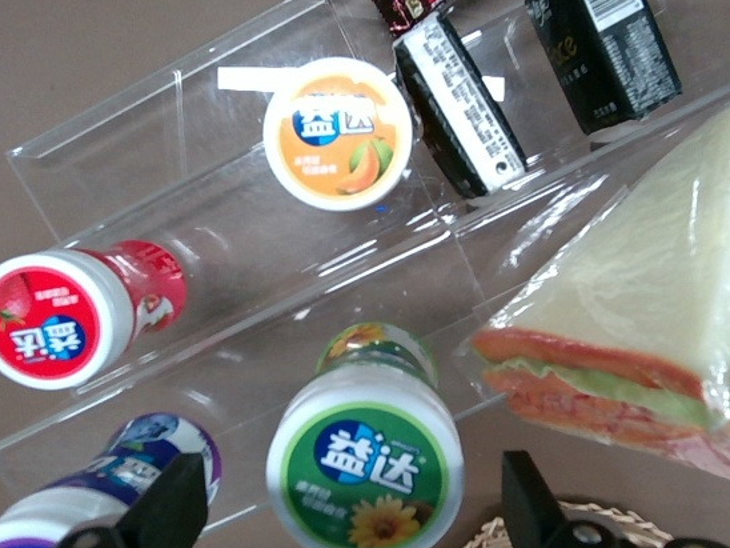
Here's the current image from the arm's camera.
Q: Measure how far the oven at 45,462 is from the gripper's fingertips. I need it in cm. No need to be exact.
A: There isn't an oven in this view.
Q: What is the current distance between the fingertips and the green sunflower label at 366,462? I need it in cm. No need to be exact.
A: 2 cm
